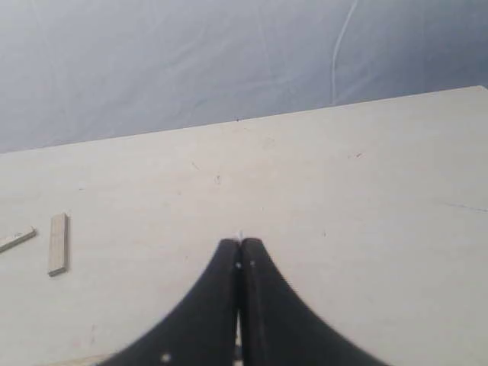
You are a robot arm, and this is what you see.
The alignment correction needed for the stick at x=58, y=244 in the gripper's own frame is 221 mm left and 177 mm down.
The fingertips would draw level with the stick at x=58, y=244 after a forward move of 301 mm.
